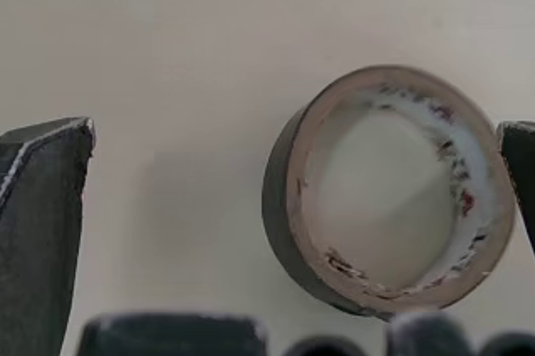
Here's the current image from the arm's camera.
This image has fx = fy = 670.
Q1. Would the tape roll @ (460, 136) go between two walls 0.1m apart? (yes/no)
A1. yes

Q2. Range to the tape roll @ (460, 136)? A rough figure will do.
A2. The camera is 14cm from the tape roll @ (460, 136).

